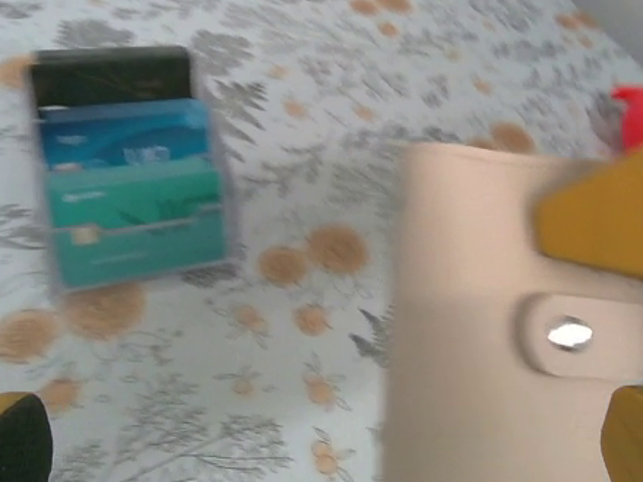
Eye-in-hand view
<question>Suppose the image is mirrored across its horizontal midline. Is the silver snap then right or left of centre?</question>
<answer>Right.</answer>
<question>Is a right pan the correct fix for the tan card holder at (518, 342) being off-centre?</question>
<answer>Yes.</answer>
